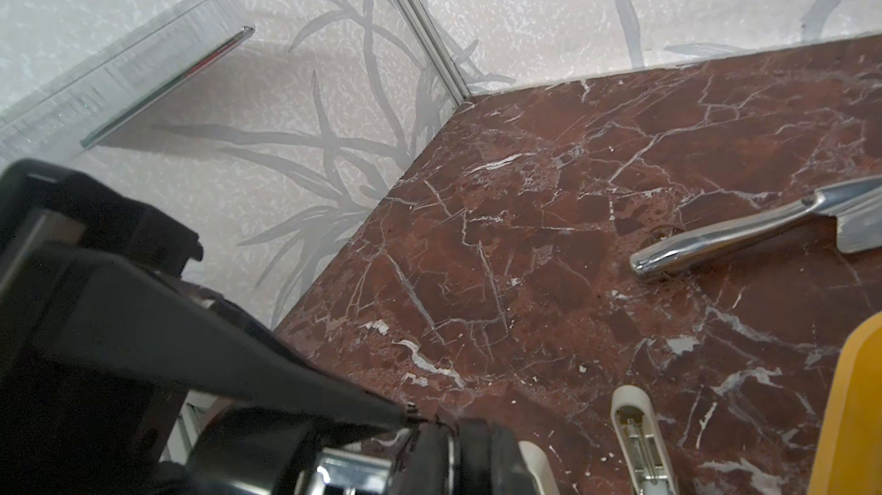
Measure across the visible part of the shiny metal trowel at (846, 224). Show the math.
Physical size: about 4.8 cm
Opposite edges: (838, 183), (853, 252)
Size in the image = sqrt((853 - 838)^2 + (252 - 183)^2) = 71 px
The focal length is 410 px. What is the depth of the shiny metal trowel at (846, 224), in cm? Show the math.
Depth = focal length * physical size / size in the image = 410 * 4.8 / 71 = 27.7 cm
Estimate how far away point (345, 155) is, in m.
0.764
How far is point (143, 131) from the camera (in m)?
0.570
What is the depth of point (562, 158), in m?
0.544
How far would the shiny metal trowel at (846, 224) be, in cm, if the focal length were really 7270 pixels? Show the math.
Depth = focal length * physical size / size in the image = 7270 * 4.8 / 71 = 491.5 cm
